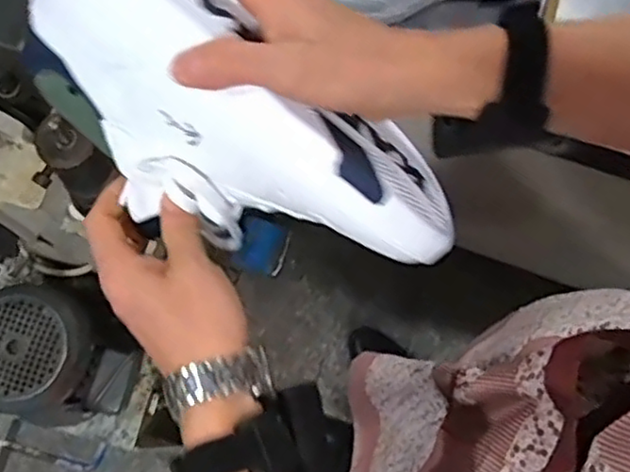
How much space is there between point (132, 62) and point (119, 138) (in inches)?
2.05

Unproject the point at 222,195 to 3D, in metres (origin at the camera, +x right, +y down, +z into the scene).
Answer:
(-0.055, -0.024, 0.395)

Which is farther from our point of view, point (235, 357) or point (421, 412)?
point (421, 412)

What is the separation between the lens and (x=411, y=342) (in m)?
1.333

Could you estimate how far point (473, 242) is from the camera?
4.313 feet

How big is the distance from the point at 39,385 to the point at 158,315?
543 millimetres

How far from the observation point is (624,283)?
119.3 cm

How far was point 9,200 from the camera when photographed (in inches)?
23.89

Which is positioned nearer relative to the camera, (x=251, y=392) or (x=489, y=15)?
(x=251, y=392)

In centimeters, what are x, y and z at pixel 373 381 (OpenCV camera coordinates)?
(5.9, 14.9, 70.7)

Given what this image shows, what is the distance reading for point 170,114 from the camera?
1.180 feet

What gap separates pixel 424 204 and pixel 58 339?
23.84 inches

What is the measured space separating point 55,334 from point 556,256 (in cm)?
84.9

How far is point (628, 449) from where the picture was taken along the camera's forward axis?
33.7 centimetres

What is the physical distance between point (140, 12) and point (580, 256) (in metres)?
1.011

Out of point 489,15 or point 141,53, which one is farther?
point 489,15

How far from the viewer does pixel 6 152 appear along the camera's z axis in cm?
60.8

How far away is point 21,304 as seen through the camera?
83.5 cm

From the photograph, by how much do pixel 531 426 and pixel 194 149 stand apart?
268mm

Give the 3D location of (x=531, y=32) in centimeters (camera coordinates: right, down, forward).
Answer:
(10.9, -10.4, 35.1)

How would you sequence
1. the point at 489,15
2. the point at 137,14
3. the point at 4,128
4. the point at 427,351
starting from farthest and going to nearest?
the point at 427,351, the point at 489,15, the point at 4,128, the point at 137,14

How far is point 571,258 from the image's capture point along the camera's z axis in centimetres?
120.7

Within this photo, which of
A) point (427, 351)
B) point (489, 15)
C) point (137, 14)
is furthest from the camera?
point (427, 351)
